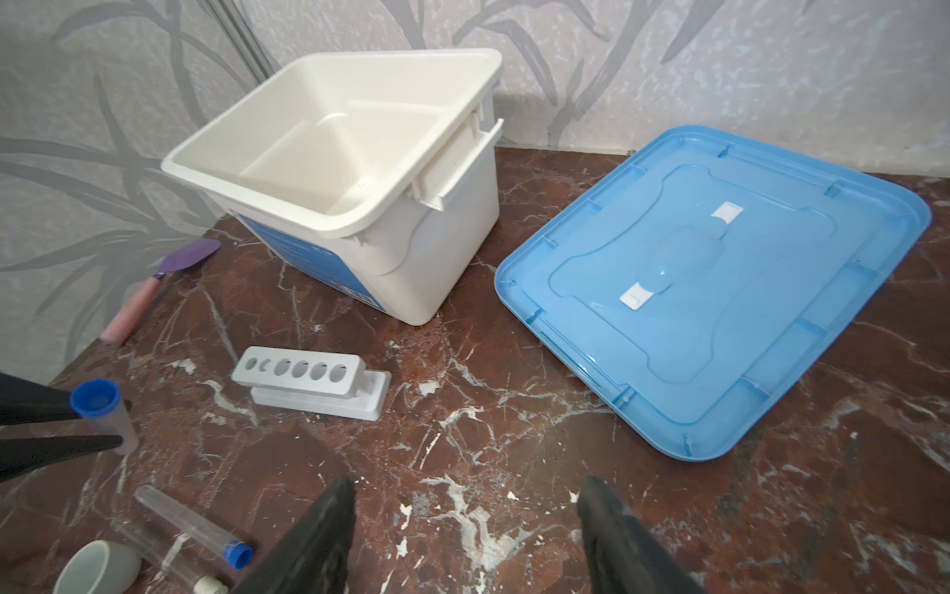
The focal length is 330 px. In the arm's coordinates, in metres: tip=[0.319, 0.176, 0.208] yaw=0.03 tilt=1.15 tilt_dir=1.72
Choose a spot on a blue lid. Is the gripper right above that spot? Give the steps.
Blue lid: at (690, 283)
Going straight down, the gripper lands at: (528, 544)
Error right in the image ≈ 0.181 m
Error up in the image ≈ 0.188 m
Image right, in the arm's axes = (cos(yaw), sin(yaw)) = (cos(0.03), sin(0.03)) = (1.000, 0.030)
Image up, in the arm's axes = (-sin(yaw), cos(yaw)) = (-0.030, 1.000)
Move = error right * image right + error up * image up = 0.181 * (1.000, 0.030) + 0.188 * (-0.030, 1.000) = (0.175, 0.193) m
Target = tip + move = (0.319, 0.176) + (0.175, 0.193) = (0.494, 0.369) m
Length of the move = sqrt(0.175^2 + 0.193^2) = 0.261 m
Lined up (within 0.02 m)? 0.261 >= 0.02, so no
